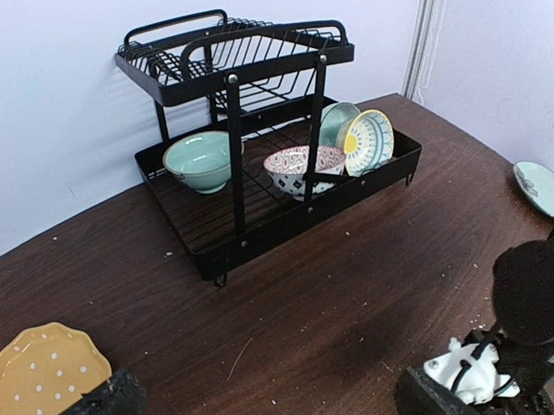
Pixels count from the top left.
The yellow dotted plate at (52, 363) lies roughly 34.1 cm from the fingertips.
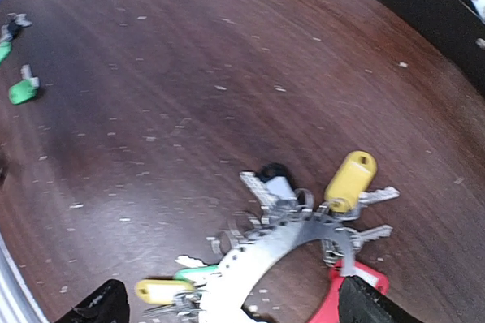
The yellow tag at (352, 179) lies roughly 12.9 cm from the fingertips.
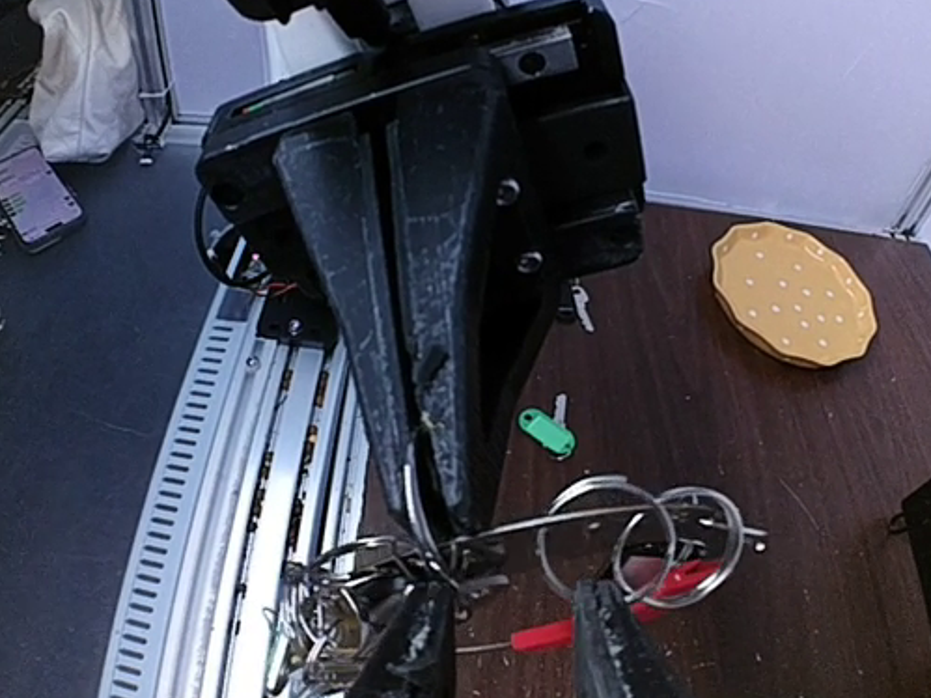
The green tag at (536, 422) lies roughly 39.7 cm from the fingertips.
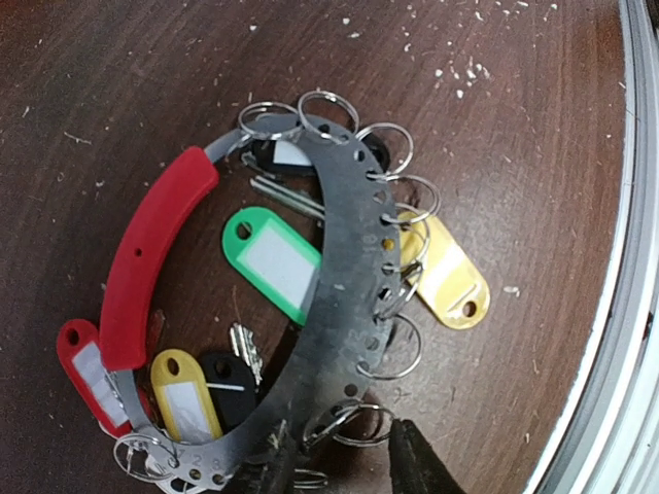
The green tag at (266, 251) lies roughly 6.2 cm from the fingertips.
